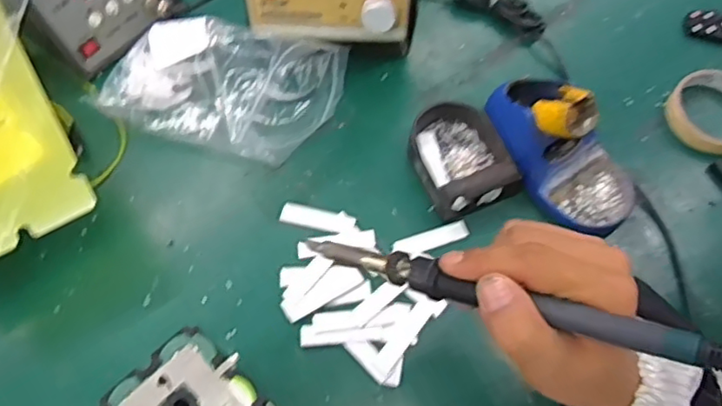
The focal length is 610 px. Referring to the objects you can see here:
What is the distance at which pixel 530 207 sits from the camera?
21.22 inches

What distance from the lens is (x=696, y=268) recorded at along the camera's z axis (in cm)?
50.7

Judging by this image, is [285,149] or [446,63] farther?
[446,63]

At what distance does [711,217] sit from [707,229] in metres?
0.012

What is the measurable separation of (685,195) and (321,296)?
1.106 feet

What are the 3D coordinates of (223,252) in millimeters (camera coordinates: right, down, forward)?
(-116, 42, 519)

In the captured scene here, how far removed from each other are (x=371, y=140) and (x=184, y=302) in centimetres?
21.9

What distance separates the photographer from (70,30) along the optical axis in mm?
566

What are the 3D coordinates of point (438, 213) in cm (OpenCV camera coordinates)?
(6.7, 0.9, 52.6)

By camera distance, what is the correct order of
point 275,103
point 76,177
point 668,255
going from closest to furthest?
point 76,177, point 668,255, point 275,103

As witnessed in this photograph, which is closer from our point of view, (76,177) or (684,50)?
(76,177)

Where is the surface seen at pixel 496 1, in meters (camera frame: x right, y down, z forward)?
(0.137, -0.204, 0.612)

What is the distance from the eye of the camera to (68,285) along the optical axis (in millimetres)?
510

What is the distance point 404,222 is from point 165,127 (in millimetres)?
239

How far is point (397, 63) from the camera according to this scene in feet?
2.001

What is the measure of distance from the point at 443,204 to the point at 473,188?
29 mm

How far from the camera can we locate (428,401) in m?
0.469

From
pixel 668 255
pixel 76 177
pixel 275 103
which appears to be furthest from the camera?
pixel 275 103

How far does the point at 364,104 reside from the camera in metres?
0.585

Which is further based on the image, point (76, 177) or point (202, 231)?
point (202, 231)

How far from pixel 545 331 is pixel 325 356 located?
9.51 inches

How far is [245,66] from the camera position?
52.5cm

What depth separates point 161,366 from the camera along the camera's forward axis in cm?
34.6
